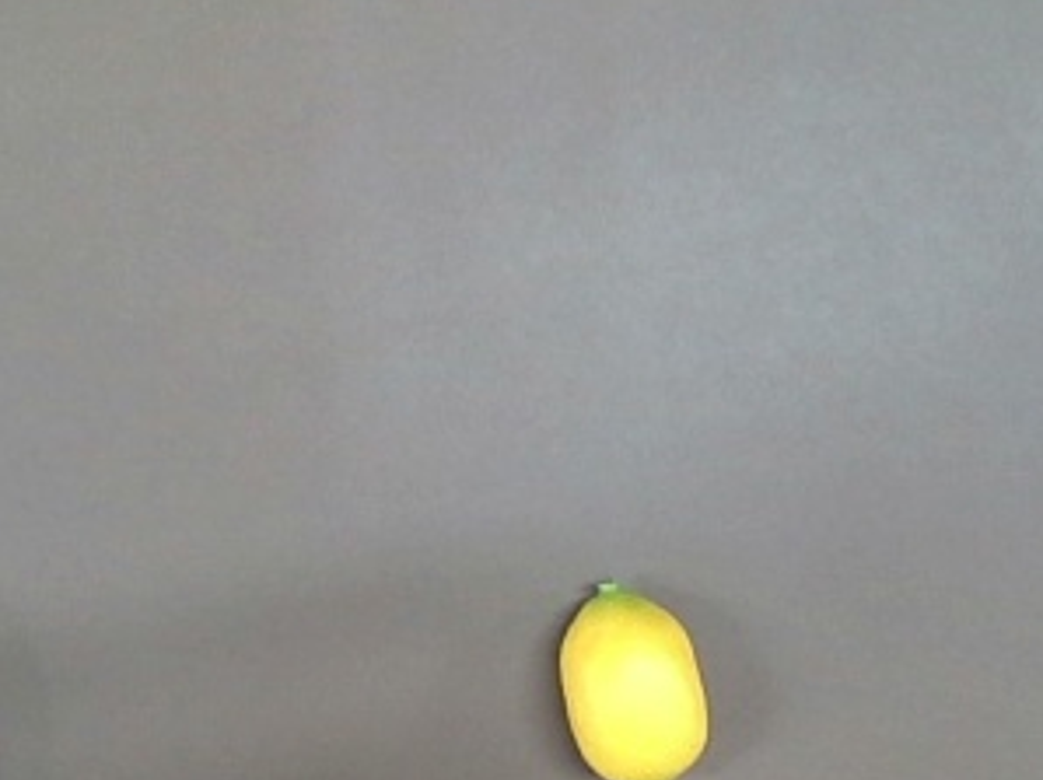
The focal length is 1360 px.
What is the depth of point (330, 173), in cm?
59.1
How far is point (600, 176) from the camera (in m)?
0.590
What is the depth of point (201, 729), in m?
0.621
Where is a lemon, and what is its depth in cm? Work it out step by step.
Pixel: (631, 673)
Edges: (565, 703), (697, 670)
Apparent span = sqrt((697 - 565)^2 + (703 - 670)^2) = 136 px
Real span: about 5.7 cm
Depth = focal length * real span / apparent span = 1360 * 5.7 / 136 = 57.0 cm
